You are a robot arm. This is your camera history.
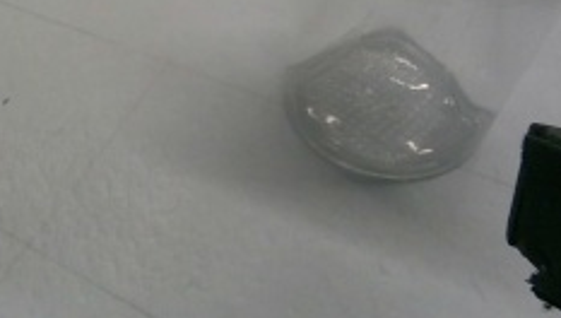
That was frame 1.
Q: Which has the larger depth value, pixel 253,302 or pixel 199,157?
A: Pixel 199,157.
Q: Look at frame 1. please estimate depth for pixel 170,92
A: About 0.206 m.
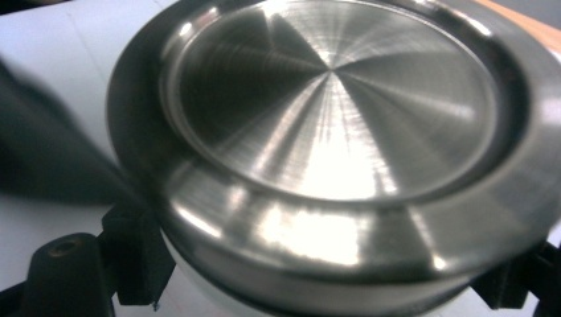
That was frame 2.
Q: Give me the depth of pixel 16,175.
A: About 0.201 m.
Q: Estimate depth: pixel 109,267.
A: About 0.069 m.
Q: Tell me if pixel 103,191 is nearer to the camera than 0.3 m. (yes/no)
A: Yes.
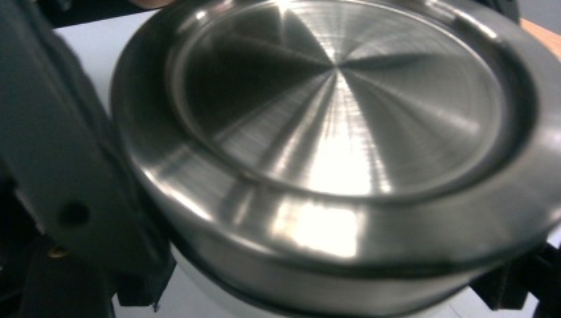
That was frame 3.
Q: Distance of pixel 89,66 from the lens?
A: About 0.305 m.
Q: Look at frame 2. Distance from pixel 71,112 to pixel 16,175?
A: About 0.063 m.
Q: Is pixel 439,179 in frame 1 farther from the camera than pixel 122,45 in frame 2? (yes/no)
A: No.
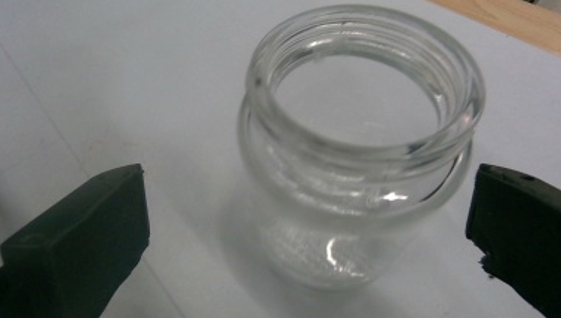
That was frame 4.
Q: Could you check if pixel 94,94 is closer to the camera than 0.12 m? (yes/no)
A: No.
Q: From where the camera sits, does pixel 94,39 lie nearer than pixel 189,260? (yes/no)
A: No.
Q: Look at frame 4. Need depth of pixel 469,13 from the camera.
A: About 0.293 m.
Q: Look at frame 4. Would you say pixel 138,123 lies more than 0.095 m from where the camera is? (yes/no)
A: Yes.
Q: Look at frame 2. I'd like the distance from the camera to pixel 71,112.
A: About 0.237 m.
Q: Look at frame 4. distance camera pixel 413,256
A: About 0.155 m.
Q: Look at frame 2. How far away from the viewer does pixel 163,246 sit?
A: About 0.076 m.
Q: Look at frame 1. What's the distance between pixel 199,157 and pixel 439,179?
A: About 0.085 m.
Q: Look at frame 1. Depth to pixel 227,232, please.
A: About 0.176 m.
